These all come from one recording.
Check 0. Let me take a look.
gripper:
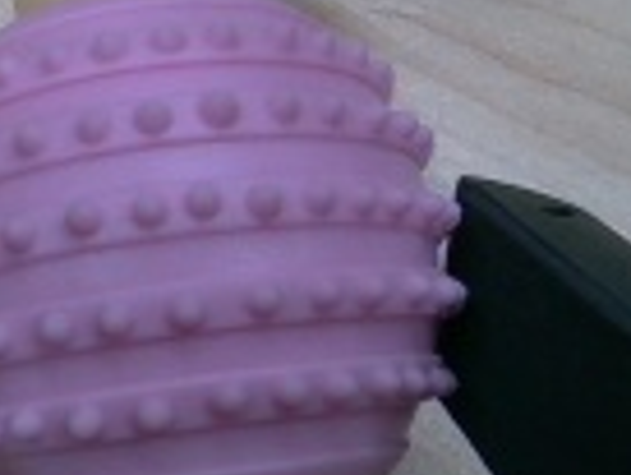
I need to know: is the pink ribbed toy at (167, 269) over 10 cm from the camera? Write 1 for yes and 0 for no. 0
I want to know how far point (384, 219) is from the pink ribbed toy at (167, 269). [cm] 1.9 cm.
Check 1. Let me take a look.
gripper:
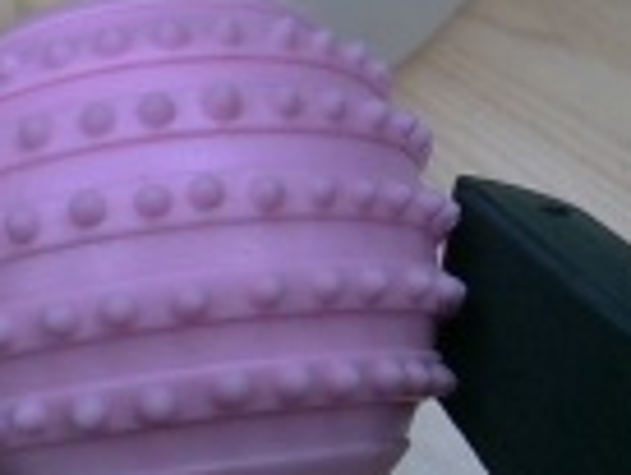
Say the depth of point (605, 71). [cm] 30.4 cm.
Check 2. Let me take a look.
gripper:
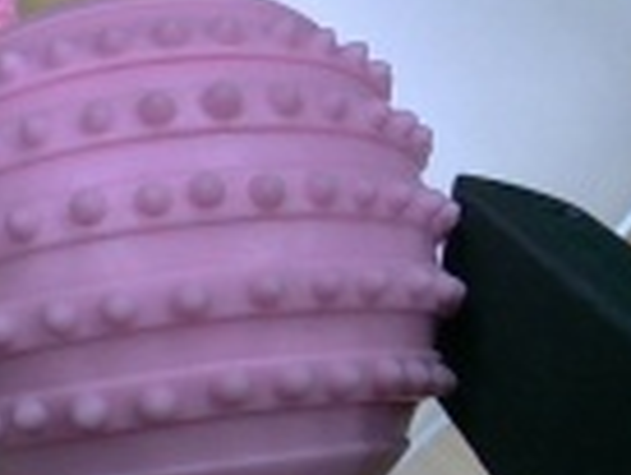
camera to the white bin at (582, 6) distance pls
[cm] 28.0 cm.
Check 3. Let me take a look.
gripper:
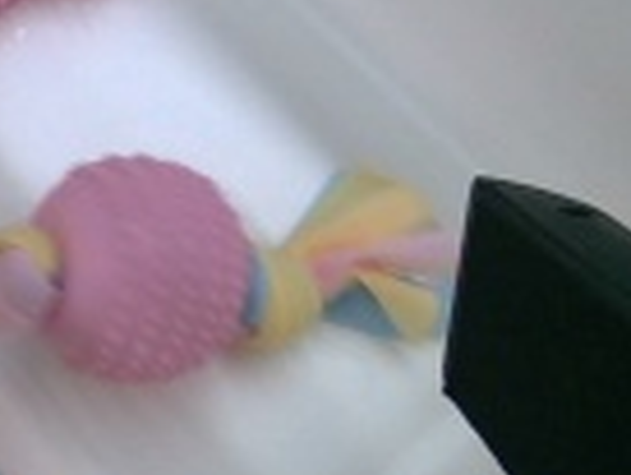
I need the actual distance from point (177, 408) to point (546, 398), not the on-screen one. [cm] 19.4 cm.
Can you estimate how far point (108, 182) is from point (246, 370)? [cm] 6.8 cm.
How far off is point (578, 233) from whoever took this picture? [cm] 9.3 cm.
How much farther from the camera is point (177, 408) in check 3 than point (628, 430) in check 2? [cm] 19.6 cm.
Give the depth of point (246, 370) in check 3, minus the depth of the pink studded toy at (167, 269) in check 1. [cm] 20.6 cm.
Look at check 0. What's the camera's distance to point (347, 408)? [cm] 7.8 cm.
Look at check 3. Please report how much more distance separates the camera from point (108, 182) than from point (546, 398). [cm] 15.7 cm.
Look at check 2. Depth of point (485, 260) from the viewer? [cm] 9.5 cm.
